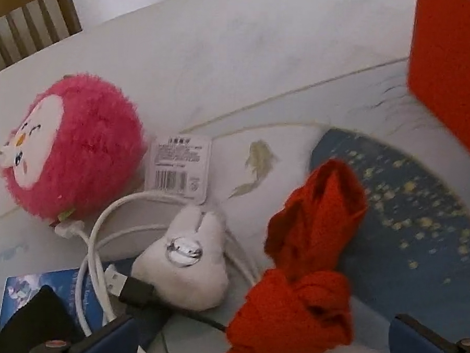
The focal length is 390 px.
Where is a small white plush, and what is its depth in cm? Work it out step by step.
Pixel: (185, 261)
Endpoints: (161, 298), (224, 231)
Apparent span = √((224 − 161)² + (298 − 231)²) = 92 px
Actual span ≈ 4.9 cm
Depth = focal length × actual span / apparent span = 390 × 4.9 / 92 = 20.8 cm
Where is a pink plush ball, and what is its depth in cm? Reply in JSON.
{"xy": [75, 154], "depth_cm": 20.1}
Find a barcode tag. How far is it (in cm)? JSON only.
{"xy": [178, 162], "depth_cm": 25.2}
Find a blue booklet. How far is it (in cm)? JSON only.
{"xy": [61, 281], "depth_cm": 19.3}
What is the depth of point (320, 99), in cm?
29.7
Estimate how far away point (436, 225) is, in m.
0.22
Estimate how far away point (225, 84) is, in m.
0.32
